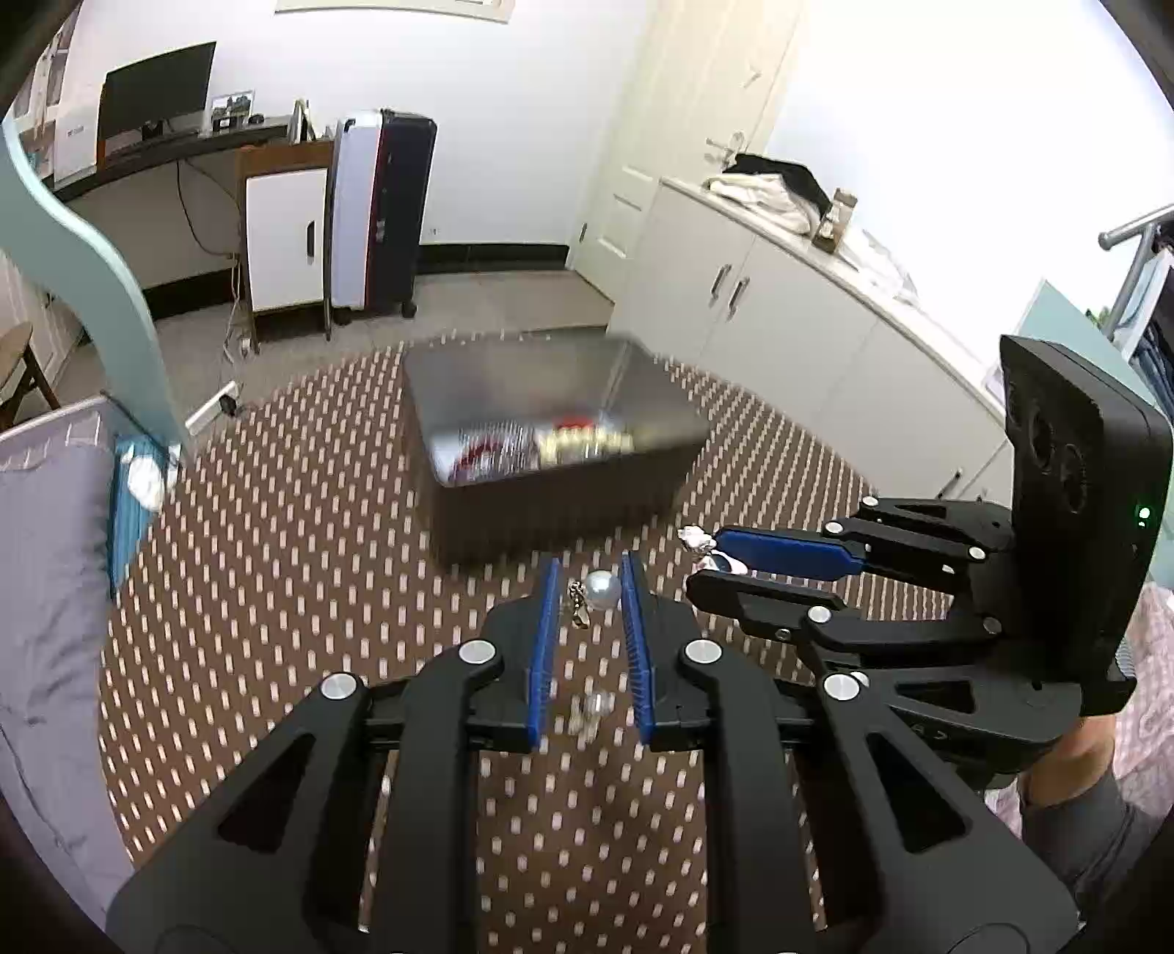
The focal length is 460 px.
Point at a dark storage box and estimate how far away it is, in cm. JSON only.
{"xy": [551, 470], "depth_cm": 18.0}
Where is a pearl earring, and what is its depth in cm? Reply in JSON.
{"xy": [599, 589], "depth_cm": 12.4}
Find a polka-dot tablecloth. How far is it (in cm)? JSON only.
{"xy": [294, 588], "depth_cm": 16.8}
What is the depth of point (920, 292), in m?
1.027
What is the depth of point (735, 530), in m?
0.169
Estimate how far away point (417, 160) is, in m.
1.176
